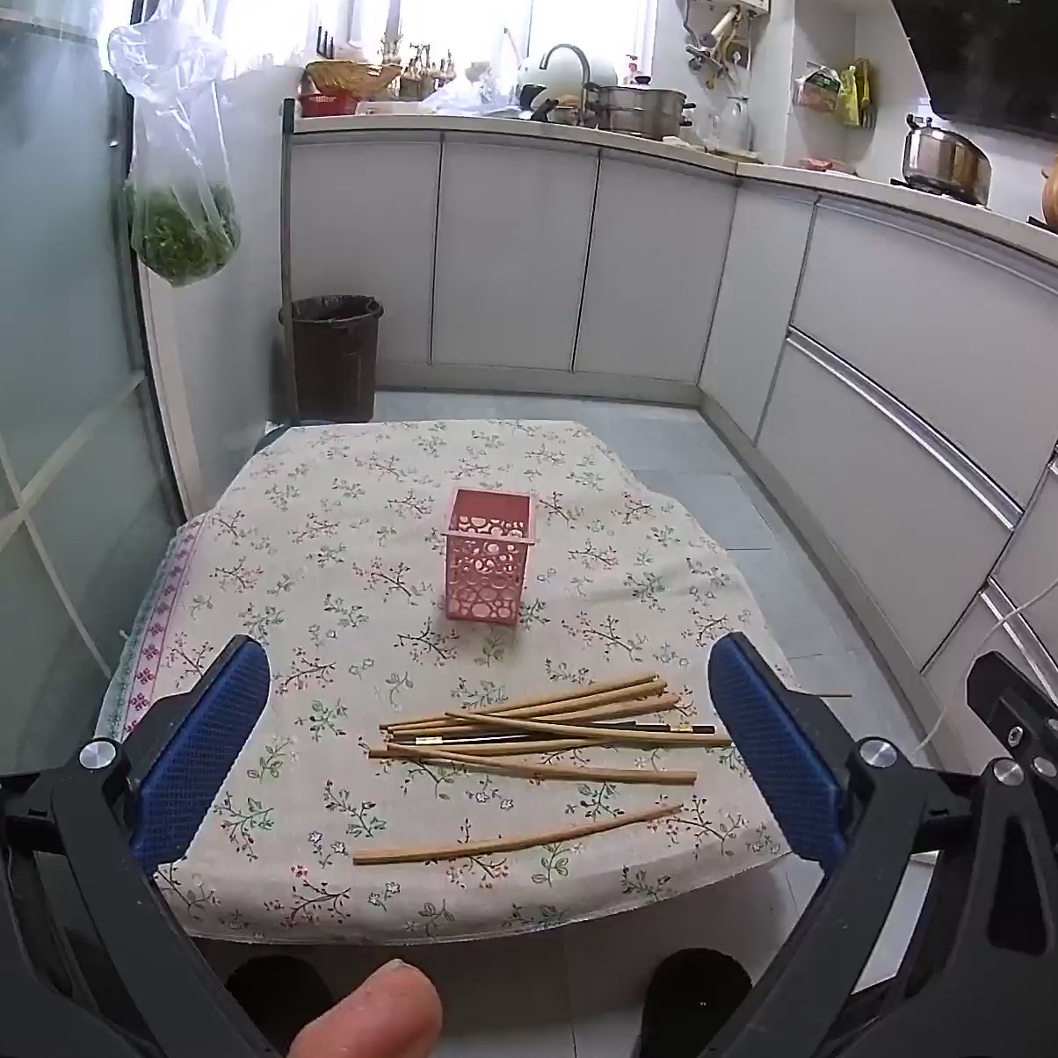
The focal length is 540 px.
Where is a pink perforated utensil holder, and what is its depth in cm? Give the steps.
Pixel: (494, 583)
Endpoints: (481, 621), (494, 491)
Span in the image = sqrt((494 - 481)^2 + (621 - 491)^2) = 131 px
Actual span ≈ 12.7 cm
Depth = focal length * actual span / span in the image = 540 * 12.7 / 131 = 52.4 cm
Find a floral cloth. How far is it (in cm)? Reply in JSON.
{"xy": [318, 555], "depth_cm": 57.6}
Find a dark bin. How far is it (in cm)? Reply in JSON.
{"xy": [333, 329], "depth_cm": 119.9}
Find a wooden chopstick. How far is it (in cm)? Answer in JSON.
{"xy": [650, 814], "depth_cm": 34.7}
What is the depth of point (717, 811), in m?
0.348
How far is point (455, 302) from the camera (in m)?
1.454
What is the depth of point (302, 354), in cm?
123.3
